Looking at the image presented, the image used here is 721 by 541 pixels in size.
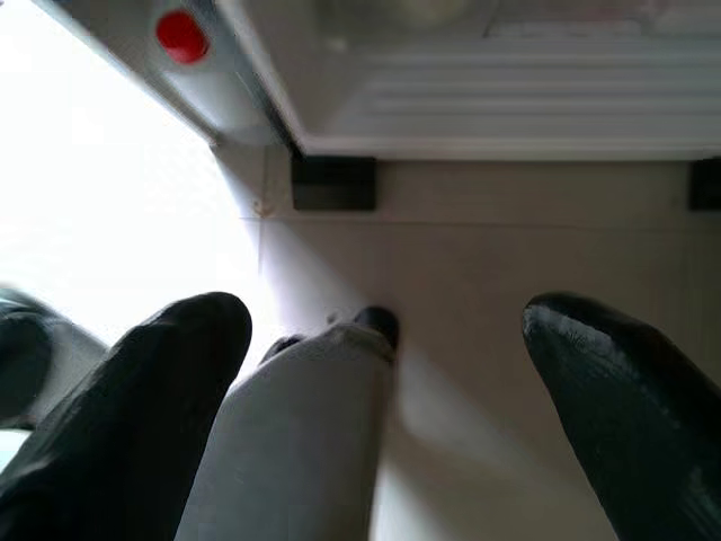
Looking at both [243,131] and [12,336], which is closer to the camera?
[12,336]

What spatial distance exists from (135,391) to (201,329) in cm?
1.9

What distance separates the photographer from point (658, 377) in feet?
0.209

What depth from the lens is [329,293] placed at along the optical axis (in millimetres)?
615

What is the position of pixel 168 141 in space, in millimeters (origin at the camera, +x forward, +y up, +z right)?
(656, 181, -278)

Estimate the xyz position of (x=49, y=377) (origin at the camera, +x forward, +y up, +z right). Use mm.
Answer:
(338, -82, -232)

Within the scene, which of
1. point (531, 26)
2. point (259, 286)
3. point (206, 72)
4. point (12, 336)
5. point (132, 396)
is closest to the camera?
point (132, 396)

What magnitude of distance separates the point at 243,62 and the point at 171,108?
189mm

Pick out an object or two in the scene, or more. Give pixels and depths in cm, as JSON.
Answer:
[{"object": "red-capped bottle", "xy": [181, 37], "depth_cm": 39.0}]

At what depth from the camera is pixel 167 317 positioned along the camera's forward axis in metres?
0.077

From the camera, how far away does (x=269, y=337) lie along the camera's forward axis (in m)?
0.624

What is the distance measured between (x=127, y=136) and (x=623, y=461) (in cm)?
74.0

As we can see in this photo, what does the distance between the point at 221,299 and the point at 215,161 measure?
0.598m

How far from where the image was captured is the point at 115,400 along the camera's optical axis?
0.061 meters

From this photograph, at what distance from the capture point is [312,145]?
549 millimetres

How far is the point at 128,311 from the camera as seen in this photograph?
65.3 cm

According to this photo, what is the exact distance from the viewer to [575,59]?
1.641 ft
